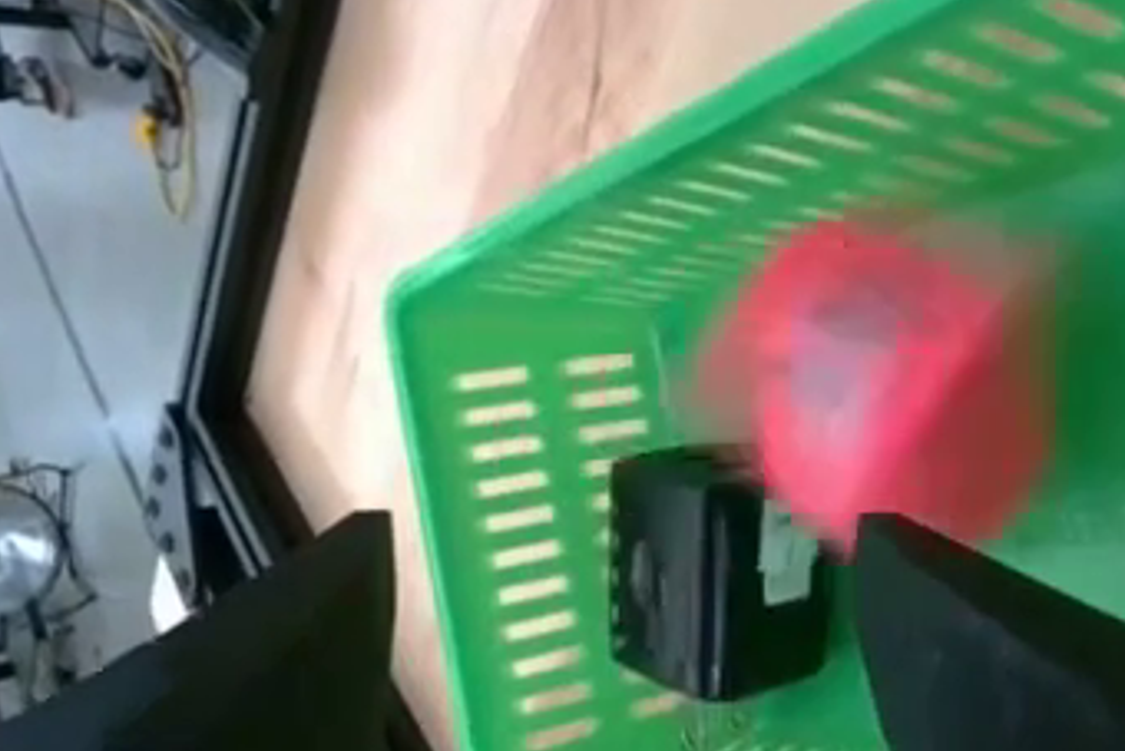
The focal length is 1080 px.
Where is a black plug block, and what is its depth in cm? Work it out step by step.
Position in the image: (719, 570)
Opposite edges: (715, 700), (723, 462)
Span in the image = sqrt((723 - 715)**2 + (700 - 462)**2) = 238 px
Real span ~ 4.3 cm
Depth = focal length * real span / span in the image = 1080 * 4.3 / 238 = 19.5 cm
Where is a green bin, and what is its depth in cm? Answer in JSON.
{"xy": [1037, 97], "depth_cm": 14.0}
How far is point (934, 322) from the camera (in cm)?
15.2
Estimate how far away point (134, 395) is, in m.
3.228
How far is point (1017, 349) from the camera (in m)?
0.156
